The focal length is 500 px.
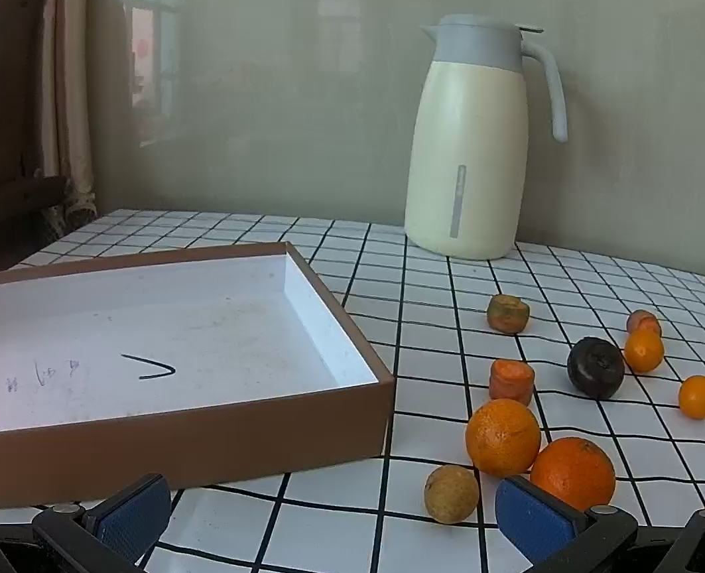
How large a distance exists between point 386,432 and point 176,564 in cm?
13.3

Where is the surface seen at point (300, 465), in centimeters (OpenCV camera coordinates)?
(-2.5, 8.6, 22.6)

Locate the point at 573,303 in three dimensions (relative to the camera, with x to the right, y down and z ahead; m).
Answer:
(0.217, 0.011, 0.455)

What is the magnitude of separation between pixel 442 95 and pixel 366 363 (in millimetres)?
357

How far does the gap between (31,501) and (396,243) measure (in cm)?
46.5

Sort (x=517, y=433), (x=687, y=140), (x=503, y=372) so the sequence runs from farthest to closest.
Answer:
(x=687, y=140) → (x=503, y=372) → (x=517, y=433)

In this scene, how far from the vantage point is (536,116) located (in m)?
0.60

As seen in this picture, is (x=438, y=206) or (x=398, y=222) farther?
(x=398, y=222)

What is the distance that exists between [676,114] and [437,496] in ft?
2.14

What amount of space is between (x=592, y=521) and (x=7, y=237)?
27.83 inches

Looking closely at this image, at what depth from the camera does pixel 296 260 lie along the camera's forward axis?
1.233 ft

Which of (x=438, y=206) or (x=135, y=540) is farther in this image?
(x=438, y=206)

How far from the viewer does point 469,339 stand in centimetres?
36.8

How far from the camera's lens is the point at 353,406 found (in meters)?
0.22

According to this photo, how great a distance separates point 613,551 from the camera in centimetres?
7.1

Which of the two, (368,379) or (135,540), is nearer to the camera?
(135,540)

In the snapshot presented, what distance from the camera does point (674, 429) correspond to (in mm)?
273

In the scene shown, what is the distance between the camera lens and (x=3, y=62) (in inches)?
19.82

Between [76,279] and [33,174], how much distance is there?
1.393ft

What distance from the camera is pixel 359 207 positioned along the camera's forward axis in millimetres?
672

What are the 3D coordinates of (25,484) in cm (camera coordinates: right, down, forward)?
(-15.0, 8.5, 17.7)

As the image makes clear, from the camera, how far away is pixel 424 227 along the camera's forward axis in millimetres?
544

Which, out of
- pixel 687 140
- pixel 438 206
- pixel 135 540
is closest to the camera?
pixel 135 540
